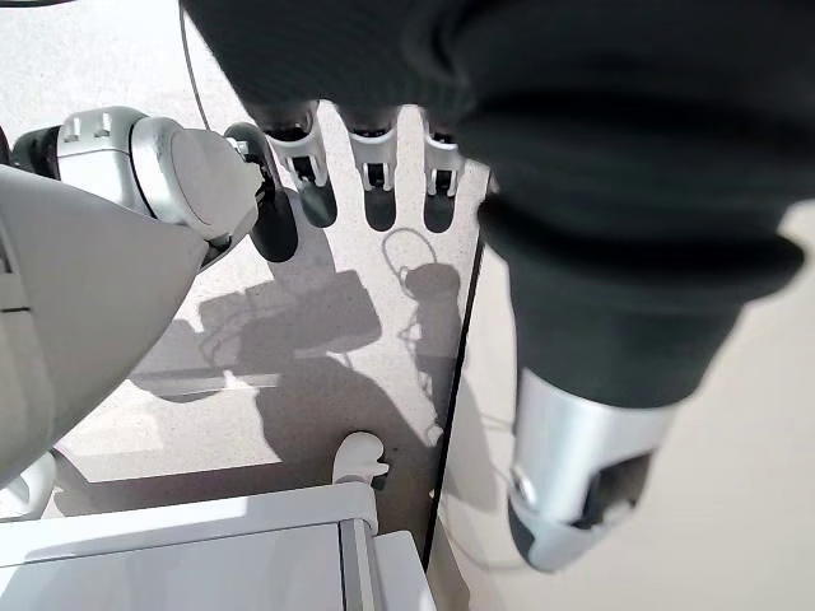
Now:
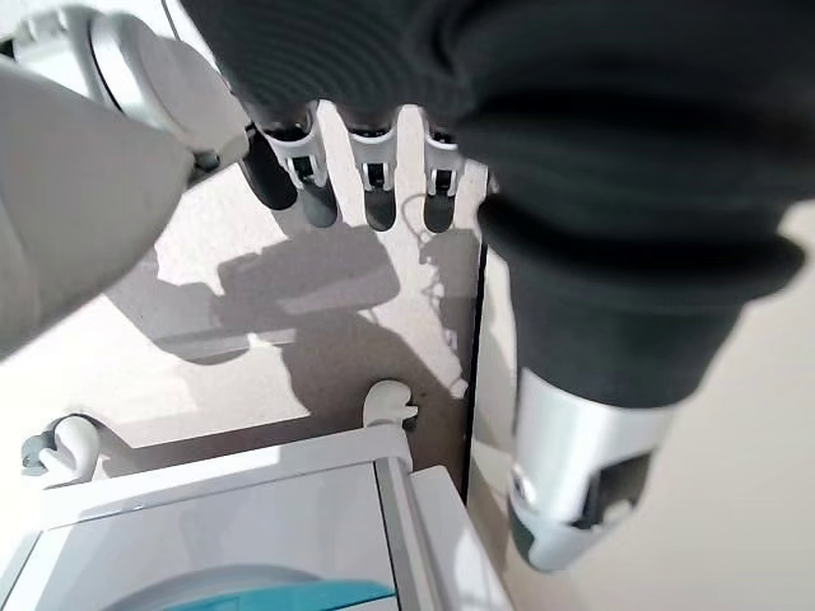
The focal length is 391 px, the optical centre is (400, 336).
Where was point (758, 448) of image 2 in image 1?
[700, 558]
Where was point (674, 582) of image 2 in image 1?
out of view
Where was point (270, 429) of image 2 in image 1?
[237, 474]
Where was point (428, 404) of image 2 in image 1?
[399, 460]
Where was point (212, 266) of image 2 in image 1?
[194, 304]
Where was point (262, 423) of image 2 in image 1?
[229, 466]
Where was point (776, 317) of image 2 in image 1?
[717, 438]
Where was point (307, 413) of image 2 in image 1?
[276, 459]
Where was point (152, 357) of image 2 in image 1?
[125, 390]
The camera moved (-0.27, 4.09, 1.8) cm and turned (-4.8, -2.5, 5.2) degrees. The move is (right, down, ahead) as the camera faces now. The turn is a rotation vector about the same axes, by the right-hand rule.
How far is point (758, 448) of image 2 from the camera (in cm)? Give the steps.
In image 1: (700, 558)
Lens distortion: small
Without the rotation = (700, 558) rotated by (4.8, 2.5, -5.2) degrees = (733, 495)
Parallax in y = 495 - 448 = 47 px
Pixels from centre = 495 - 336 = 159 px
Depth = (focal length × move down - pixels from centre × move ahead) / parallax = (391 × 4.09 - 159 × 1.8) / 47 = (1599.19 - 286.2) / 47 = 1312.99 / 47 = 27.9 cm
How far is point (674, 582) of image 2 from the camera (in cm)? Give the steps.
In image 1: out of view, so can't triangulate
Depth by eye ≈ 37.9 cm
